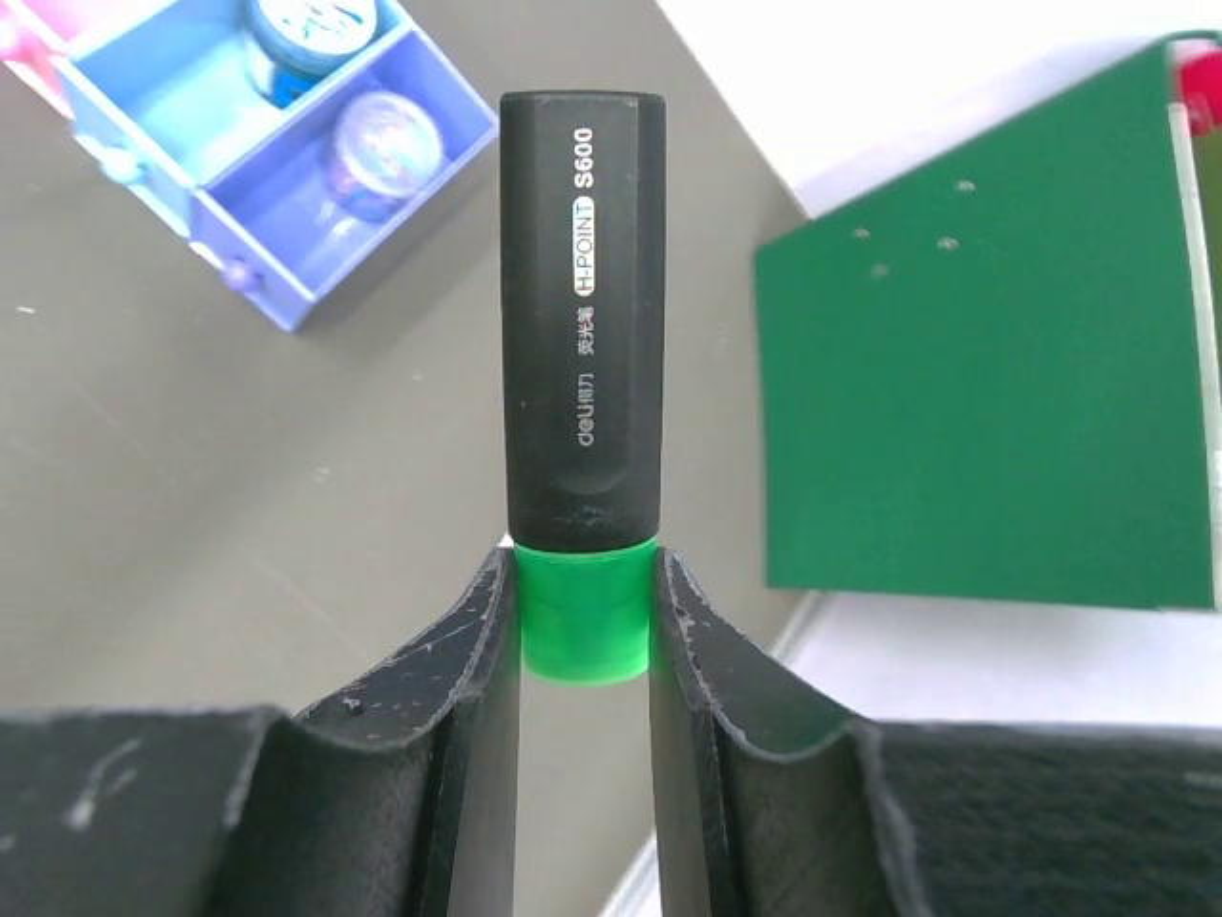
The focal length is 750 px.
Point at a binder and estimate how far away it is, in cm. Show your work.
Location: (990, 329)
Endpoints: (989, 132), (989, 597)
Size in the image = 597 - 132 = 465 px
True size ≈ 27.9 cm
Depth = focal length × true size / size in the image = 750 × 27.9 / 465 = 45.0 cm
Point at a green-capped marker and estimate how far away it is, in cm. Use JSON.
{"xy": [583, 153], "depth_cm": 11.0}
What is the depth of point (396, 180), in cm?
44.1
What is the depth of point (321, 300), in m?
0.462
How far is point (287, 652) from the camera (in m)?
0.435
